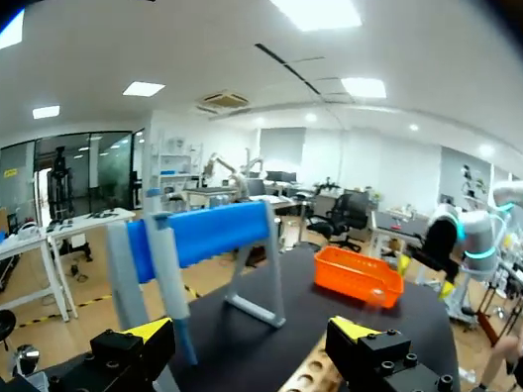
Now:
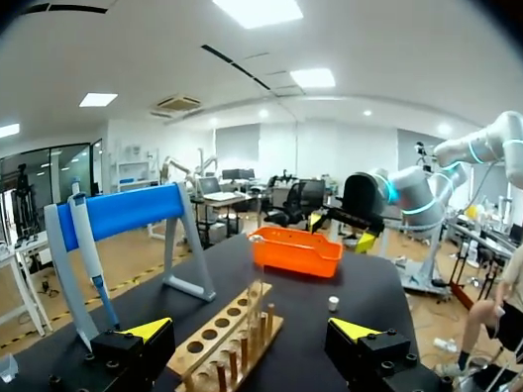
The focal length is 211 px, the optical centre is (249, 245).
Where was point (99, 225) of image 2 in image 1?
[183, 250]
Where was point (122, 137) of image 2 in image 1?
[165, 128]
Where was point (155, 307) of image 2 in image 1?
[218, 329]
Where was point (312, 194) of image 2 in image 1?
[356, 206]
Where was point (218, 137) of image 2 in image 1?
[262, 137]
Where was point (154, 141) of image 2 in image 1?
[197, 135]
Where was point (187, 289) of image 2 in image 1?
[254, 312]
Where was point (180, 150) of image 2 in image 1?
[223, 147]
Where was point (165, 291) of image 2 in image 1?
[228, 311]
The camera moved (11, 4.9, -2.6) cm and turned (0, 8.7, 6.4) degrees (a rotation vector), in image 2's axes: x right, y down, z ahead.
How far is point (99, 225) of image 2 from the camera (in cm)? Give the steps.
In image 1: (183, 250)
Lens distortion: too large to triangulate
Estimated depth ≈ 26.5 cm
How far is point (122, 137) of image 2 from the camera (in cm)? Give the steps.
In image 1: (165, 128)
Lens distortion: too large to triangulate
Estimated depth ≈ 366.8 cm
